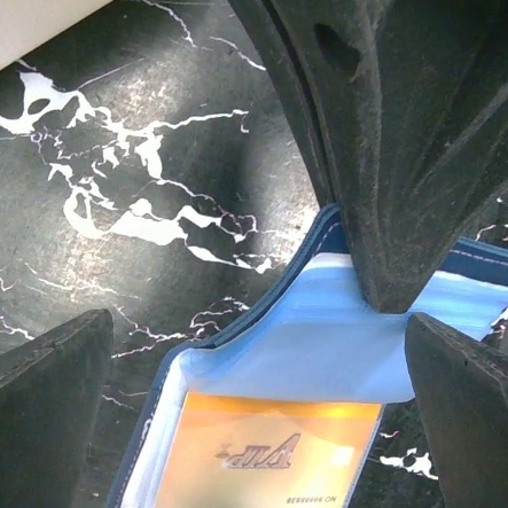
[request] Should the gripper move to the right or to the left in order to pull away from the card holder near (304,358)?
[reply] left
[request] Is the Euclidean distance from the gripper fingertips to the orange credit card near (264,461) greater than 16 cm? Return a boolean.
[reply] false
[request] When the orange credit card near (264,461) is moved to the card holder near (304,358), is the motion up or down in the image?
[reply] up
